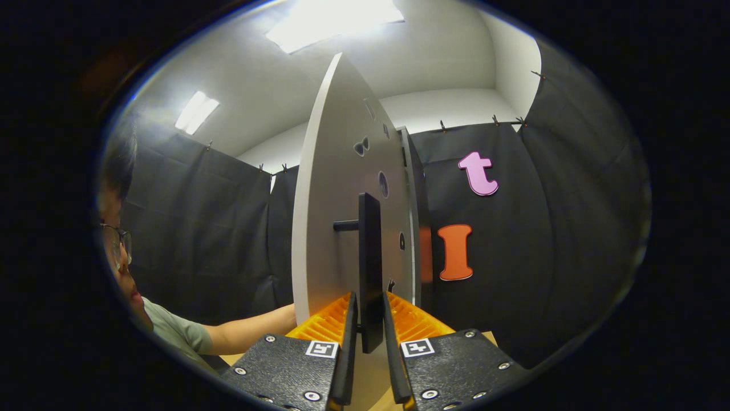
Query: If I'm looking through this camera, how far away is pixel (252, 307)?
A) 0.370 m B) 0.662 m
Result: A
